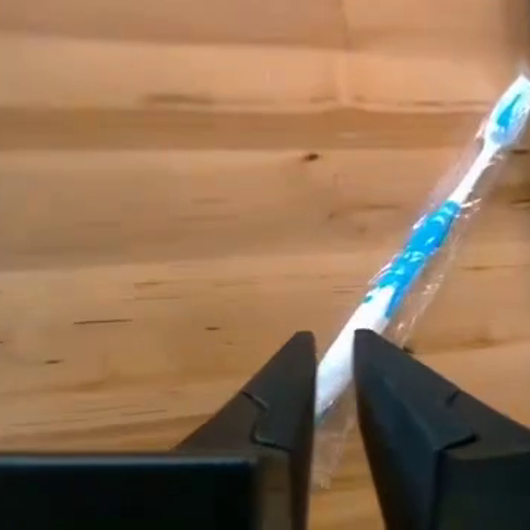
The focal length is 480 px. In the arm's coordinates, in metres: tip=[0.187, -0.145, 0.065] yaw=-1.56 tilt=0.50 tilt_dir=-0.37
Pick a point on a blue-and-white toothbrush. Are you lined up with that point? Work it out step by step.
Blue-and-white toothbrush: at (426, 239)
Spot straight below the gripper: (279, 330)
Error right in the picture ~ 0.066 m
Error up in the picture ~ 0.039 m
Picture right, in the arm's axes = (cos(yaw), sin(yaw)) = (cos(-1.56), sin(-1.56)) = (0.011, -1.000)
Picture up, in the arm's axes = (-sin(yaw), cos(yaw)) = (1.000, 0.011)
Move = error right * picture right + error up * picture up = 0.066 * (0.011, -1.000) + 0.039 * (1.000, 0.011) = (0.040, -0.066) m
Goal = tip + move = (0.187, -0.145) + (0.040, -0.066) = (0.227, -0.211) m
Distance to move = sqrt(0.040**2 + (-0.066)**2) = 0.077 m
Lined up (within 0.02 m)? 0.077 >= 0.02, so no
